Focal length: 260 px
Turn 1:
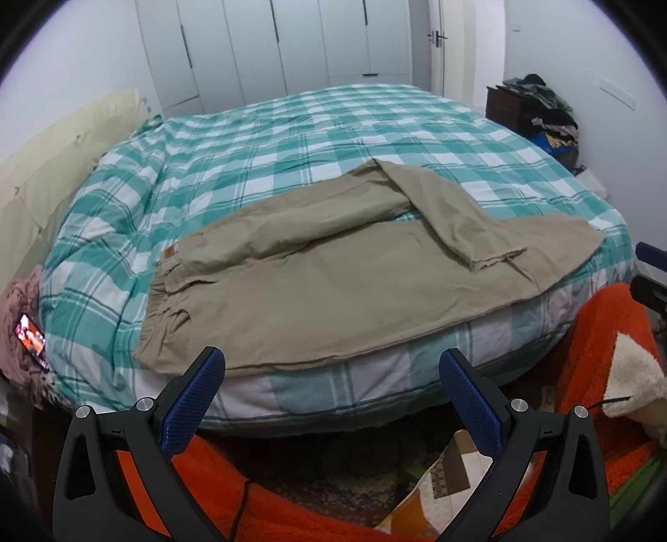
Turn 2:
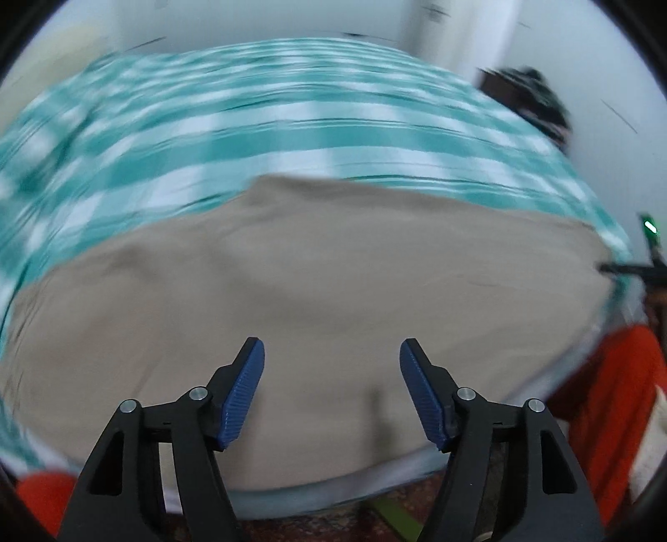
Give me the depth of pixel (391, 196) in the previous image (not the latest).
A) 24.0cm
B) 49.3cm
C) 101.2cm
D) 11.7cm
B) 49.3cm
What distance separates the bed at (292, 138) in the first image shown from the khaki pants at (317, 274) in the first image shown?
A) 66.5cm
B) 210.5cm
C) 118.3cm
A) 66.5cm
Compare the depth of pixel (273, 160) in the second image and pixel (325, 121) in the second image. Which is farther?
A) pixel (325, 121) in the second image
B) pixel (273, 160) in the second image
A) pixel (325, 121) in the second image
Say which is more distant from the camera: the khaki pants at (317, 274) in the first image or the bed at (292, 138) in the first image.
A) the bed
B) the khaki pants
A) the bed
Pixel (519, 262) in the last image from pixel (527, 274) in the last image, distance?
1.6cm
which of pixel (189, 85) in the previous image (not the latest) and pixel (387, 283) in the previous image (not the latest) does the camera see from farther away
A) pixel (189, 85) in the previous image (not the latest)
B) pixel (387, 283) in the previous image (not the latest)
A) pixel (189, 85) in the previous image (not the latest)
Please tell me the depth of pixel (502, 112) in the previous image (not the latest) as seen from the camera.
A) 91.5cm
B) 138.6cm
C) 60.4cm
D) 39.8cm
B) 138.6cm
